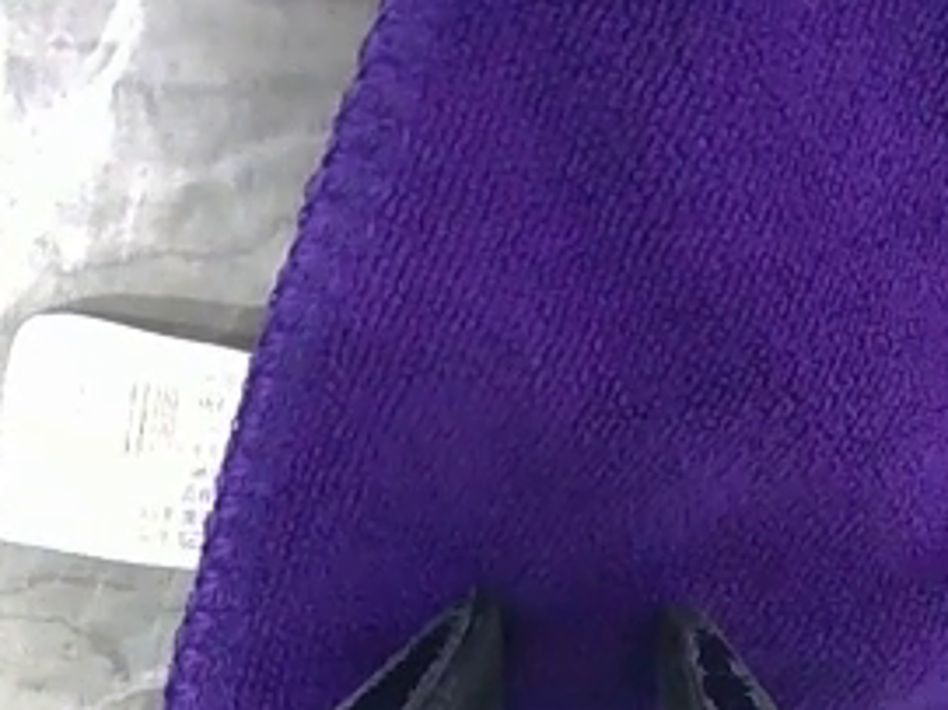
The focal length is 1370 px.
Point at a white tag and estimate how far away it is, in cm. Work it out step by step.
Pixel: (127, 438)
Opposite edges: (1, 421), (222, 453)
Size in the image = √((222 − 1)² + (453 − 421)²) = 223 px
Real size ≈ 2.1 cm
Distance from the camera = focal length × real size / size in the image = 1370 × 2.1 / 223 = 12.9 cm
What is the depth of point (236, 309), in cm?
13.0
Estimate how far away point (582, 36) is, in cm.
12.6
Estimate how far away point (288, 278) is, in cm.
12.7
